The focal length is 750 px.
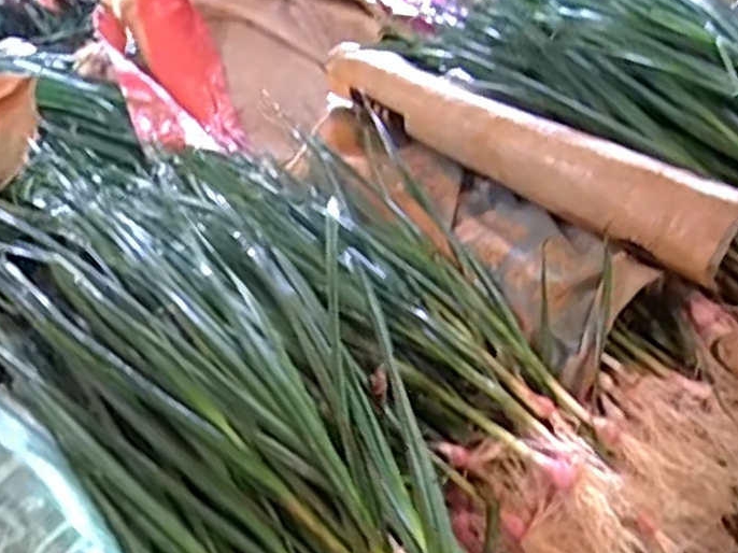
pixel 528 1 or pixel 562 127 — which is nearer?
pixel 562 127

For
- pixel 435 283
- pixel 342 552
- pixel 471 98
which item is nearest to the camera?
pixel 342 552

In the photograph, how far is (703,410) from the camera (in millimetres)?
593

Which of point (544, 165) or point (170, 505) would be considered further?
point (544, 165)

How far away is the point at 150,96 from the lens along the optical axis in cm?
95.9

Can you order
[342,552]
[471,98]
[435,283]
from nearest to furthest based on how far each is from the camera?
[342,552] → [435,283] → [471,98]

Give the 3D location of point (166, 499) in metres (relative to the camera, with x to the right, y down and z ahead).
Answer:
(-0.132, 0.149, 0.515)

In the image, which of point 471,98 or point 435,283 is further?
point 471,98

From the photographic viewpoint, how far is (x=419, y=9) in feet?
3.67

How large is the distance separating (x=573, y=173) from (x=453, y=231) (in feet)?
0.40

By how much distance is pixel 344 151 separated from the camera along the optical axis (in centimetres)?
80.0

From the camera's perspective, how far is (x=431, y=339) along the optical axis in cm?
59.0

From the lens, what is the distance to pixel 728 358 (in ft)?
1.99

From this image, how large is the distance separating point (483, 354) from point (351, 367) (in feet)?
0.34

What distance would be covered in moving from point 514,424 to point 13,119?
572 millimetres

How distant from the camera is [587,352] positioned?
57.3 centimetres

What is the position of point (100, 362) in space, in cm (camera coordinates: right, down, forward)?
(-18.6, 6.0, 55.3)

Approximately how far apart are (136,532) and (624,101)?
0.55 m

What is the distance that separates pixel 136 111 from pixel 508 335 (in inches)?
22.96

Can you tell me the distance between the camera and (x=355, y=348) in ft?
2.00

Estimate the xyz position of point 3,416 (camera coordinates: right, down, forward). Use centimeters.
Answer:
(-24.6, 9.6, 54.1)

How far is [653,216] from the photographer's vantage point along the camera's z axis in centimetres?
60.1

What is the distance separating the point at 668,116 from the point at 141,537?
1.854 feet
